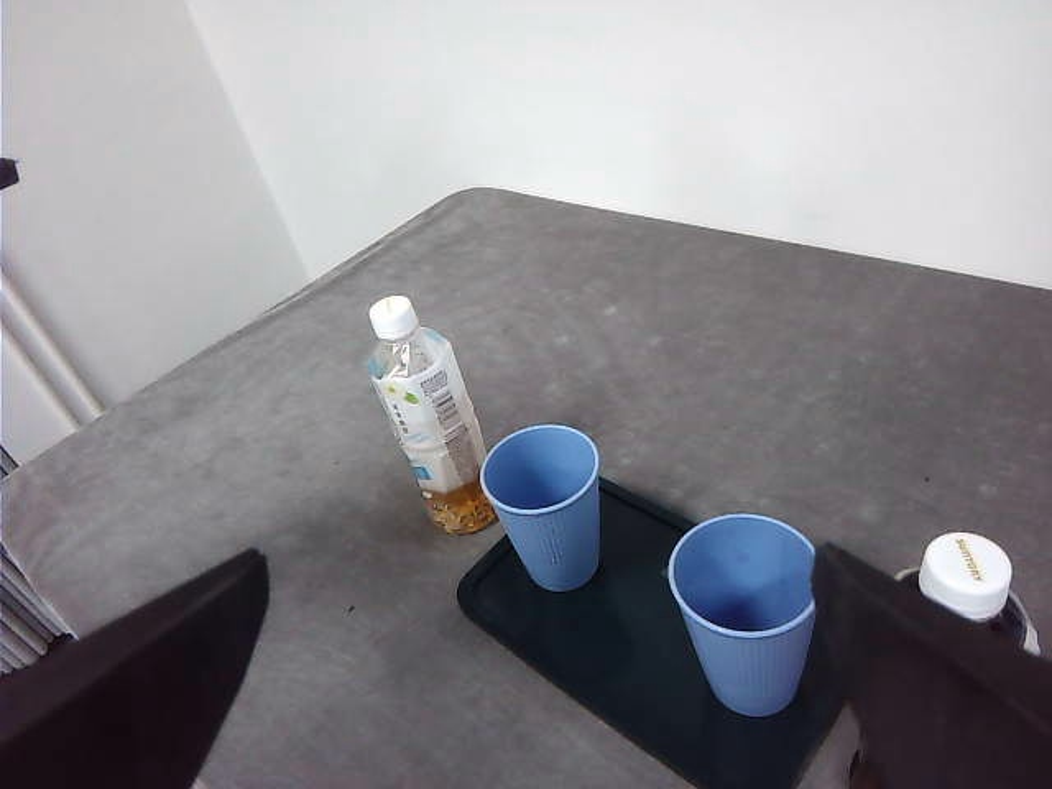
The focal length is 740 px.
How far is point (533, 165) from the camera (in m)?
1.024
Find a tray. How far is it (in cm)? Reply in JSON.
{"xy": [625, 659], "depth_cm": 50.1}
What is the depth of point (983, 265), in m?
0.737
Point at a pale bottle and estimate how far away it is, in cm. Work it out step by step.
Location: (424, 419)
Opposite edges: (392, 428), (471, 399)
Size in the image = sqrt((471 - 392)^2 + (428 - 399)^2) = 84 px
Actual size: about 6.2 cm
Depth = focal length * actual size / size in the image = 740 * 6.2 / 84 = 54.6 cm
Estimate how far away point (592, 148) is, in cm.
94.8
